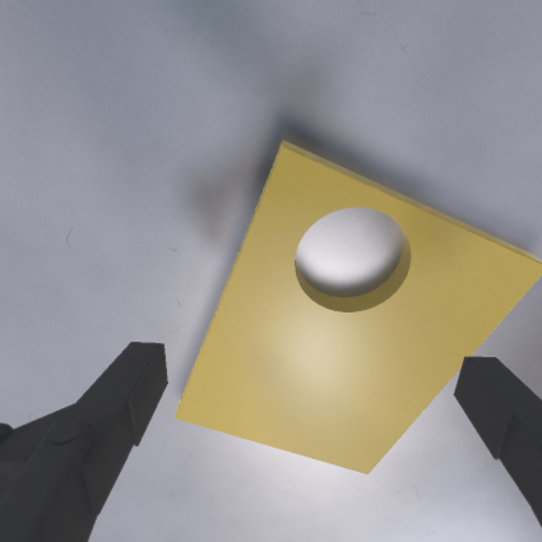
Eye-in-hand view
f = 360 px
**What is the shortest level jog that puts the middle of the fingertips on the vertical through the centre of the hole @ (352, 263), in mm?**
20 mm

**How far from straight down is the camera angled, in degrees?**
27 deg

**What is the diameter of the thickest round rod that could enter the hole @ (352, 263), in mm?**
38 mm

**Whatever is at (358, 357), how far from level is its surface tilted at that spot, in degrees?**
0 deg

